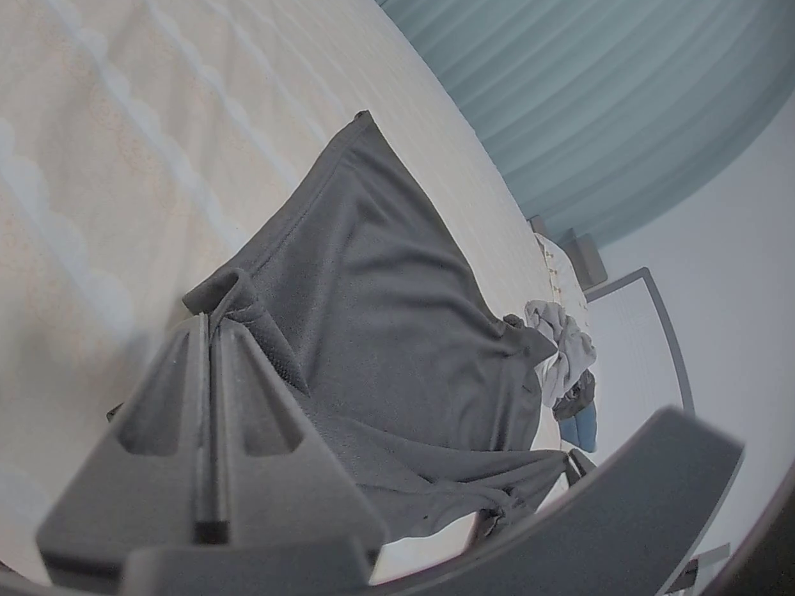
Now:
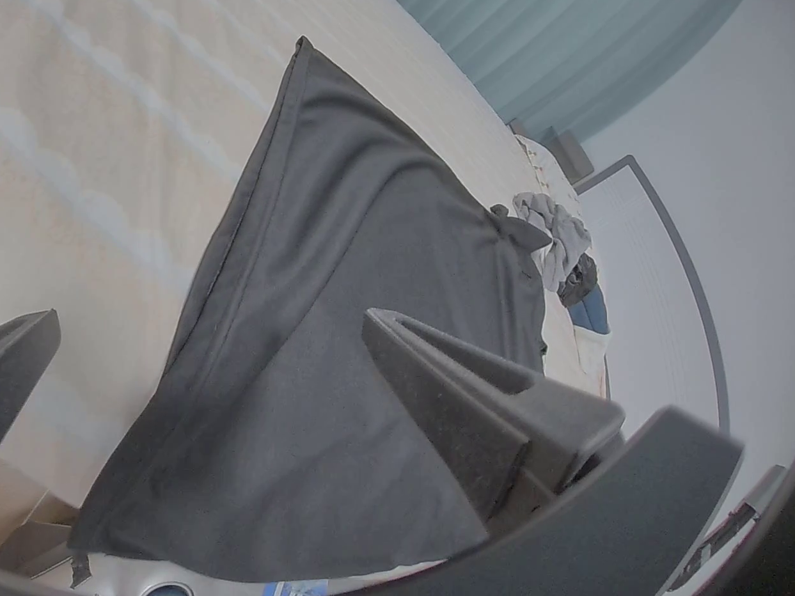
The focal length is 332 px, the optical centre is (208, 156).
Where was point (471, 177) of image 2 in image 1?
[488, 277]
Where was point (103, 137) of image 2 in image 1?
[123, 209]
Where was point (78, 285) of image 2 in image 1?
[65, 378]
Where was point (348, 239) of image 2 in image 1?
[362, 354]
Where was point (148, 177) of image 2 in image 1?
[164, 263]
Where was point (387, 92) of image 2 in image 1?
[422, 184]
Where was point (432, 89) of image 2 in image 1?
[463, 181]
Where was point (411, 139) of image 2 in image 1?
[440, 240]
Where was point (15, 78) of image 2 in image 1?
[38, 121]
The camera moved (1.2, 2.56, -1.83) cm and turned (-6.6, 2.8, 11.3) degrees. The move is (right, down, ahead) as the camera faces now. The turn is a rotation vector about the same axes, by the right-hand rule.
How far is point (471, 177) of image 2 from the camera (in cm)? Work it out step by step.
Same point in image 1: (488, 277)
Lens distortion: too large to triangulate
Depth ≈ 44.4 cm
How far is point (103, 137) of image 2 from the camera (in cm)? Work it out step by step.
Same point in image 1: (123, 209)
Lens distortion: small
Corrected for the turn = (123, 209) rotated by (6.6, -2.8, -11.3) degrees = (115, 188)
Parallax in y = 188 - 137 = 51 px
Pixels from centre = 188 - 156 = 32 px
Depth = (focal length * move down - pixels from centre * move ahead) / parallax = (332 * 2.56 - 32 * (-1.83)) / 51 = (849.92 - (-58.56)) / 51 = 908.48 / 51 = 17.8 cm
